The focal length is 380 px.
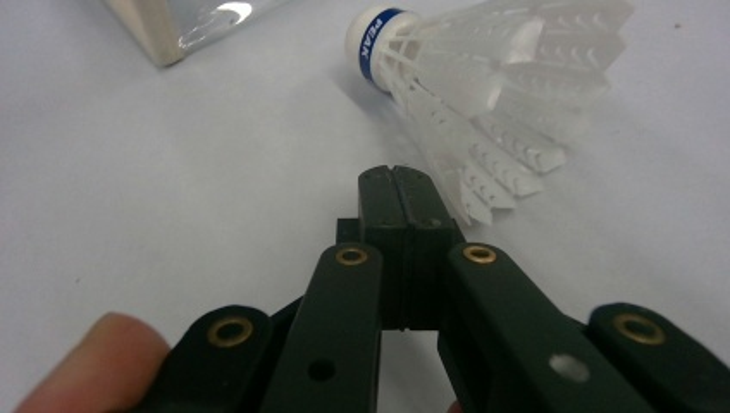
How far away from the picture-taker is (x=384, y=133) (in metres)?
0.13

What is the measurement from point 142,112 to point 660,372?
0.541ft

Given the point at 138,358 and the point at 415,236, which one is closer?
the point at 138,358

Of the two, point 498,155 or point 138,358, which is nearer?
point 138,358

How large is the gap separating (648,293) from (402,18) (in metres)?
0.10

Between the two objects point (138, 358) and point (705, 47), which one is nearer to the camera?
point (138, 358)

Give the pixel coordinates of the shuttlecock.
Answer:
(482,78)

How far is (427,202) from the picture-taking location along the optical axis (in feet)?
0.28

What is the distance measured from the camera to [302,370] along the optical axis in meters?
0.05

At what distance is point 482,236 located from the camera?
11.2cm

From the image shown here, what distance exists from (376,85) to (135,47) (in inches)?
4.26

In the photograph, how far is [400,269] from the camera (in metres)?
0.08

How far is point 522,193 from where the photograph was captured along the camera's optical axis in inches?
4.58

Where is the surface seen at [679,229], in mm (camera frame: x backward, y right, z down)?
(-111, 94, 7)

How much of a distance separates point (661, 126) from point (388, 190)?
10.4 cm

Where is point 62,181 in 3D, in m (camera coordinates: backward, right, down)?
(-0.130, -0.106, -0.009)

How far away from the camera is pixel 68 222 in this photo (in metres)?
0.12

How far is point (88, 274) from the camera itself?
11.5cm
